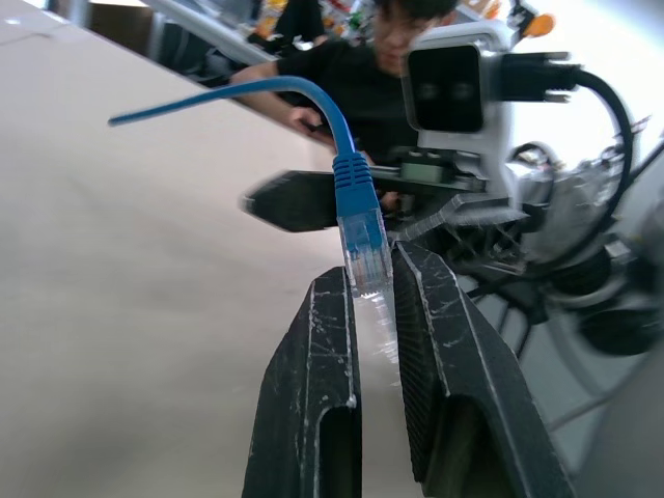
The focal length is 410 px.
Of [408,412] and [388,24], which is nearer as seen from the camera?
[408,412]

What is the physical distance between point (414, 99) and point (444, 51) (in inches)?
1.08

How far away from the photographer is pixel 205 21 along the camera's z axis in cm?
121.1

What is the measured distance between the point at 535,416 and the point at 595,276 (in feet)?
0.903

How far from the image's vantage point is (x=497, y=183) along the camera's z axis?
0.192m

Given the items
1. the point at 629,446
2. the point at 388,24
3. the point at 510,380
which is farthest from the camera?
the point at 388,24

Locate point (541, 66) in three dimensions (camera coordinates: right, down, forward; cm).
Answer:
(8.7, -7.7, 17.0)

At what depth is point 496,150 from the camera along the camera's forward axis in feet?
0.631

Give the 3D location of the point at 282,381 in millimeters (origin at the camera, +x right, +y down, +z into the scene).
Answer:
(-8, 20, 63)

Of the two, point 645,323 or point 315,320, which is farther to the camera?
point 645,323

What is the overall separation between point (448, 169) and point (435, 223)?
0.097ft

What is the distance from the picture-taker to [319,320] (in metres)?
0.071

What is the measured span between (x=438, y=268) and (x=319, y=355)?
1.32 inches

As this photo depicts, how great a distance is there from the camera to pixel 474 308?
0.229 ft

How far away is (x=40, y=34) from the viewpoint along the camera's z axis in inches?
17.67

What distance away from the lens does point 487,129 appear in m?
0.189

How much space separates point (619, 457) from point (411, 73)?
263 millimetres

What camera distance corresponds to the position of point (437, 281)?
0.078m

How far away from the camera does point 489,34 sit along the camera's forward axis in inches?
6.91

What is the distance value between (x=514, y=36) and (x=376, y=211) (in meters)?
0.144

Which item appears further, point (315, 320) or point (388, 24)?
point (388, 24)

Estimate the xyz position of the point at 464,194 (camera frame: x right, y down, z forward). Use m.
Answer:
(0.059, -0.025, 0.185)

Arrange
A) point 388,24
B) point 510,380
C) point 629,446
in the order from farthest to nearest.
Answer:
point 388,24
point 629,446
point 510,380
